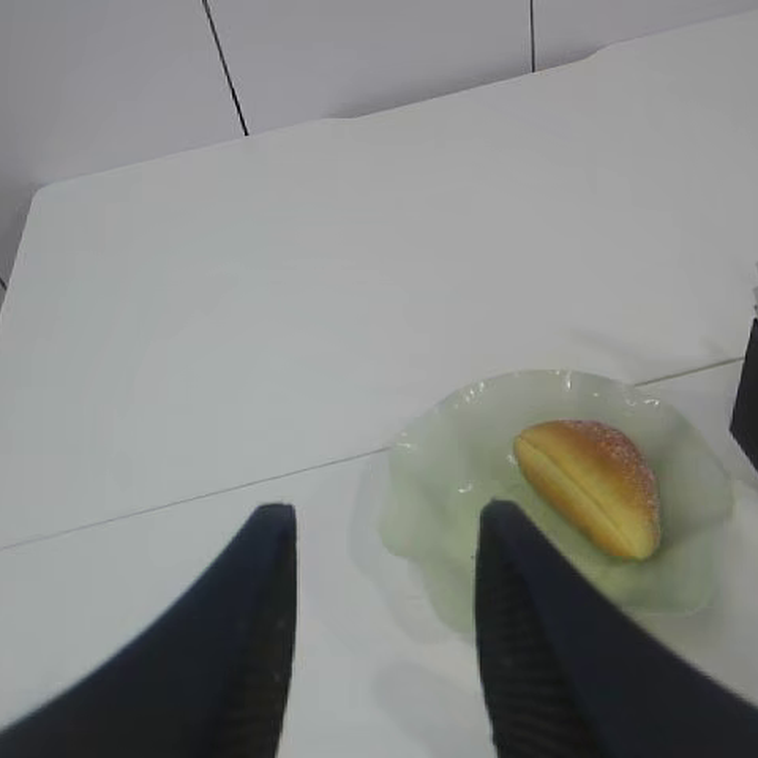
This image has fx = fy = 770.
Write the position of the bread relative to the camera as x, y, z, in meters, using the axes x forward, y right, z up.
(0.498, 0.137, -0.072)
